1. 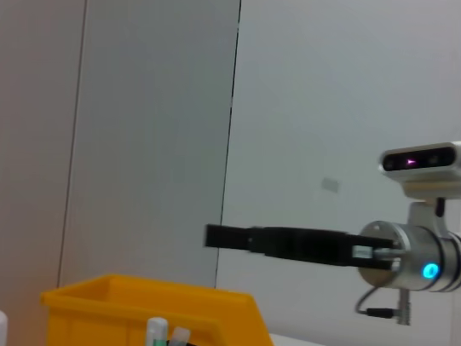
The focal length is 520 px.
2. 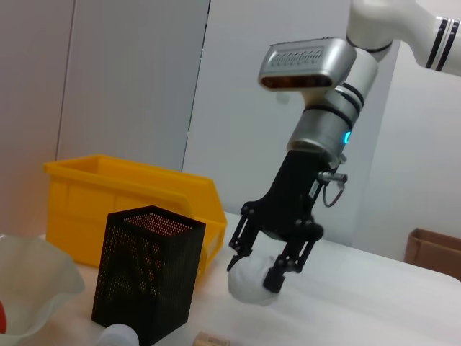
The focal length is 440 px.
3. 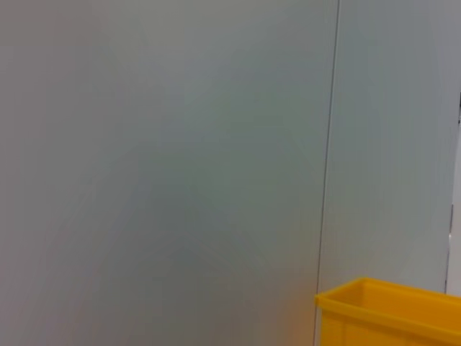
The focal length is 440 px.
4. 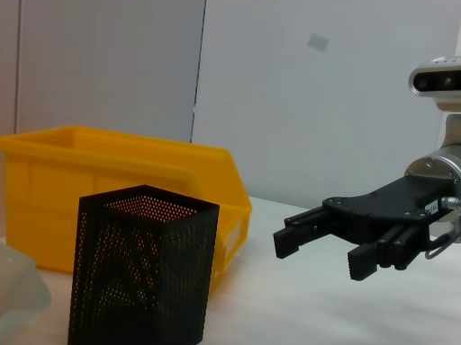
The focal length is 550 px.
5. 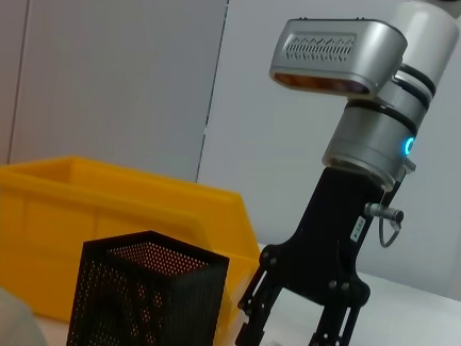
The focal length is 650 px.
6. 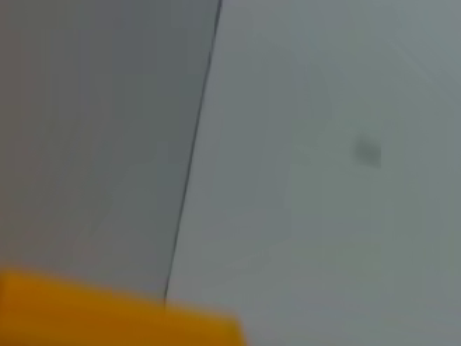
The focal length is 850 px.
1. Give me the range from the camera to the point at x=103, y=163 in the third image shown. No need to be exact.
360 millimetres
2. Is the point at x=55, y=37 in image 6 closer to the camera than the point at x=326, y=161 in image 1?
yes
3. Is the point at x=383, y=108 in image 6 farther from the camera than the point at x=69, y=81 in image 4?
yes
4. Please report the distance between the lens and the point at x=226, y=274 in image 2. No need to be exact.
625 millimetres
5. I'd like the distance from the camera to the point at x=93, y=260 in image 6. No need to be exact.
825 millimetres
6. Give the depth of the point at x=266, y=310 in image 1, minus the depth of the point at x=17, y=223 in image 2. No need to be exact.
344 millimetres
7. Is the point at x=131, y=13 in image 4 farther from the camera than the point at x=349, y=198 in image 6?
no
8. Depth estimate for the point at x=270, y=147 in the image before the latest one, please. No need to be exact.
977 millimetres
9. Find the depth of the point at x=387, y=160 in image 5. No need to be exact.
456 millimetres
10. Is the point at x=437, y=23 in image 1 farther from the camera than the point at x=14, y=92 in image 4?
yes
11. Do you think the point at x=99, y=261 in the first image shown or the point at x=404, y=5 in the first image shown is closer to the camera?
the point at x=99, y=261 in the first image shown
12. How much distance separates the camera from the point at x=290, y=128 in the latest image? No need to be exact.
953 millimetres
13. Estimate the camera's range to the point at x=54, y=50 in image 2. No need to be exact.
583 millimetres
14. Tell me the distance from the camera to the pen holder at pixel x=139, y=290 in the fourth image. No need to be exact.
361 millimetres
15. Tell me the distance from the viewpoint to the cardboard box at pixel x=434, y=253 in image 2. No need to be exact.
2615 millimetres
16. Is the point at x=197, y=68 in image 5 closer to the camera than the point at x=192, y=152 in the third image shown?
no
